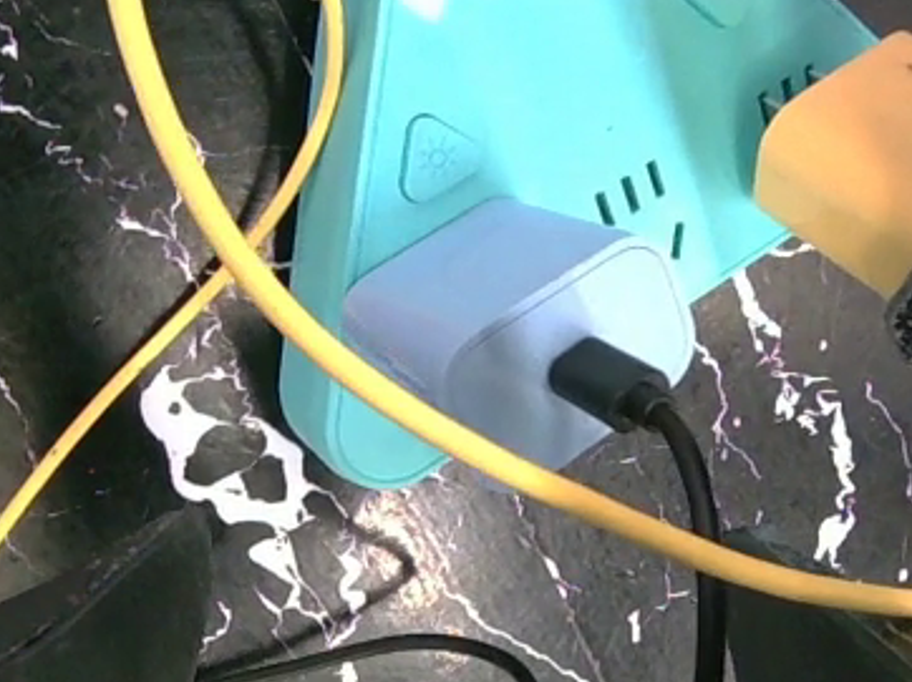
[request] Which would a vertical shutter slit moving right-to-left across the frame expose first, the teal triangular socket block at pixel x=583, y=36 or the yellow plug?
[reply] the yellow plug
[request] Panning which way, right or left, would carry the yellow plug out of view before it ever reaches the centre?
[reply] left
